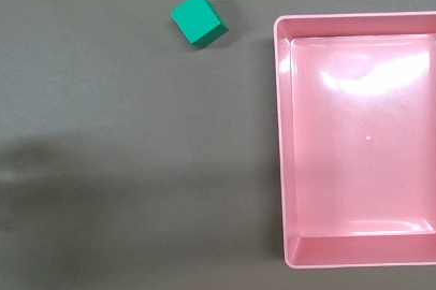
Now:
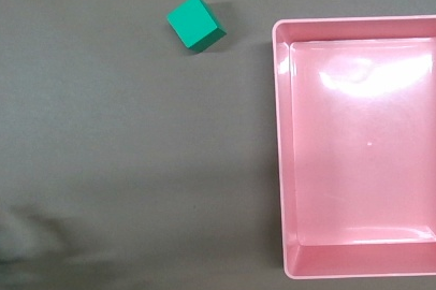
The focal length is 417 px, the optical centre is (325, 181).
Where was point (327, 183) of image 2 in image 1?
[326, 176]
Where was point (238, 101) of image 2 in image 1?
[240, 96]
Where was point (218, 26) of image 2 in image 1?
[221, 22]
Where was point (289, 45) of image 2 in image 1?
[290, 41]
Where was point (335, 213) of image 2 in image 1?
[334, 205]
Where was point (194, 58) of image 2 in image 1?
[198, 54]
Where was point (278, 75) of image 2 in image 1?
[279, 71]
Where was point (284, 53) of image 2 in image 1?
[285, 49]
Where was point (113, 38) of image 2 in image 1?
[117, 34]
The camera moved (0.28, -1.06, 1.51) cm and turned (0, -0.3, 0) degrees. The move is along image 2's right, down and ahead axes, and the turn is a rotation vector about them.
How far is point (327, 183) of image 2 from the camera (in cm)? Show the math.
Same point in image 1: (326, 176)
Lens distortion: small
With the camera's turn undone = (326, 176) rotated by (0, 0.3, 0) degrees = (328, 176)
Shift in y = 176 - 183 = -7 px, too small to triangulate
Estimated depth ~ 62.0 cm
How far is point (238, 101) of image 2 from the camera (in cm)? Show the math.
Same point in image 1: (240, 96)
Lens distortion: small
With the camera's turn undone = (240, 96) rotated by (0, 0.3, 0) degrees = (242, 96)
Shift in y = 96 - 101 = -5 px, too small to triangulate
Estimated depth ~ 59.9 cm
